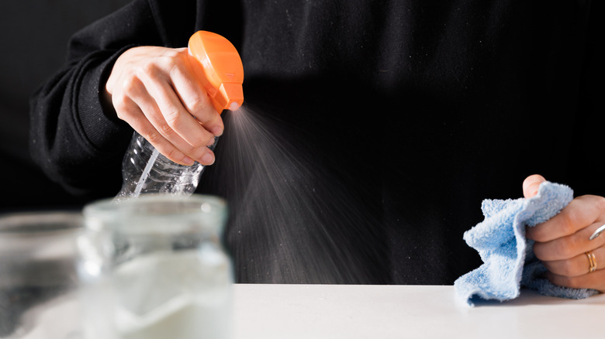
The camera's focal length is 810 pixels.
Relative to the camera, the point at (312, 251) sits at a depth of 34.1 inches.
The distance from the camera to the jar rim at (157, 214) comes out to 18.3 inches.
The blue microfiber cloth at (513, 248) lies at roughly 24.8 inches from the camera.
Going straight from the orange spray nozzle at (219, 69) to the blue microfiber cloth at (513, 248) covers 10.9 inches.
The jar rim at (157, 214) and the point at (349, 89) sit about 16.4 inches from each other.
